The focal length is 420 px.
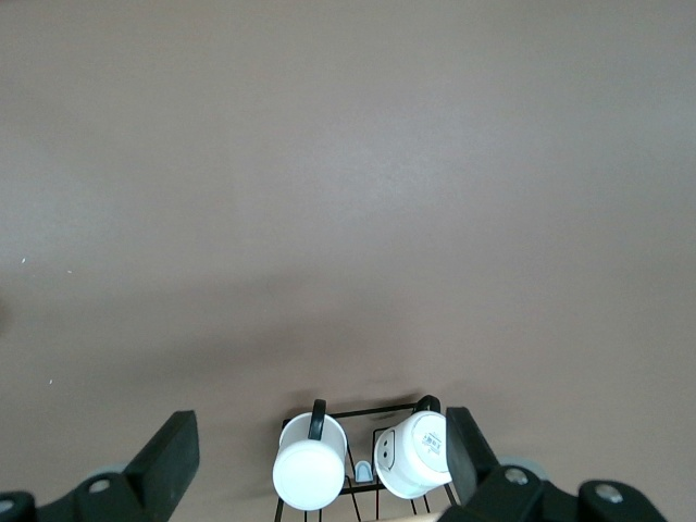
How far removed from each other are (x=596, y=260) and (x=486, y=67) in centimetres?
32.9

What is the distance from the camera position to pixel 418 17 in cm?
58.0

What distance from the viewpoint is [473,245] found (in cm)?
62.4

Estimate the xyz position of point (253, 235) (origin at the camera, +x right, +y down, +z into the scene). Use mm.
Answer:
(-140, -39, 610)

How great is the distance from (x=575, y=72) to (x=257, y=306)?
22.51 inches

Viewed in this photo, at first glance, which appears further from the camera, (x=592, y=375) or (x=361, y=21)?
(x=592, y=375)

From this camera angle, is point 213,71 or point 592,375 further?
point 592,375

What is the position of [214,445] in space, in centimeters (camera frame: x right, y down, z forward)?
(-21.1, 28.3, 64.9)

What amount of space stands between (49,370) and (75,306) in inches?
4.27

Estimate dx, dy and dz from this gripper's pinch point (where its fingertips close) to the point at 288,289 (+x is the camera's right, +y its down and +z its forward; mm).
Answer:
(-81, -20, 459)

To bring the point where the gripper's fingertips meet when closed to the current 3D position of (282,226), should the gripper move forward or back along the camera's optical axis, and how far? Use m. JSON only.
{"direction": "forward", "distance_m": 0.446}

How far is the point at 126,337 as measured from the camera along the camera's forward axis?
62.2 cm

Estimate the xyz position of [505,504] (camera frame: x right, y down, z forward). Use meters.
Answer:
(0.035, 0.054, 0.094)

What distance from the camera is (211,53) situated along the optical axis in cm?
57.6

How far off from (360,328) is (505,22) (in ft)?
1.587

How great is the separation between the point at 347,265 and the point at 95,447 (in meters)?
0.480

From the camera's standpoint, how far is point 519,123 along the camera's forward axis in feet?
1.981

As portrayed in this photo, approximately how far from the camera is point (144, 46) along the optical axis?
57.1 centimetres

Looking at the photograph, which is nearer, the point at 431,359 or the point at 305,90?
the point at 305,90

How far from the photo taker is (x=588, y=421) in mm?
667

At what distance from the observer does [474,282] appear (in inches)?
24.85

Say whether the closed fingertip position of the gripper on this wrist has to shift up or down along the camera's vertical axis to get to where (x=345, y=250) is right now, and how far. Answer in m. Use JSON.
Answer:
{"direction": "up", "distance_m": 0.077}

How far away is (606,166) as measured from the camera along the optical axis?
2.022ft

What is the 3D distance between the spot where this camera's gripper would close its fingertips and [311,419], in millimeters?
413

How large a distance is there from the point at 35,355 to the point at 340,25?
65.3cm
